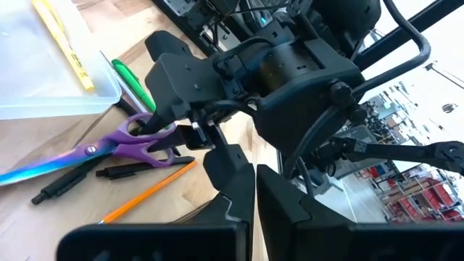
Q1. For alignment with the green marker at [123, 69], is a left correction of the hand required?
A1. Yes

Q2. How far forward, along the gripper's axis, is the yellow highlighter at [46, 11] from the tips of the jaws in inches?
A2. 9.0 in ahead.

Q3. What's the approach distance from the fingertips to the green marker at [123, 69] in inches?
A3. Approximately 10.0 in.

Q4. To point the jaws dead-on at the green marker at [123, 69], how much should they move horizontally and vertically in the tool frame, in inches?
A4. In the tool frame, pointing the fingers straight at the green marker at [123, 69] calls for a shift of 6.8 in left and 1.0 in up.

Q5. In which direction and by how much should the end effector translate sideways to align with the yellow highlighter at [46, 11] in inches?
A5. My estimate is 9.7 in left.

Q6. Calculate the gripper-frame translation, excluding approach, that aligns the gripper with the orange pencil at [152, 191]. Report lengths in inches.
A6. 4.1 in left and 3.9 in down should do it.

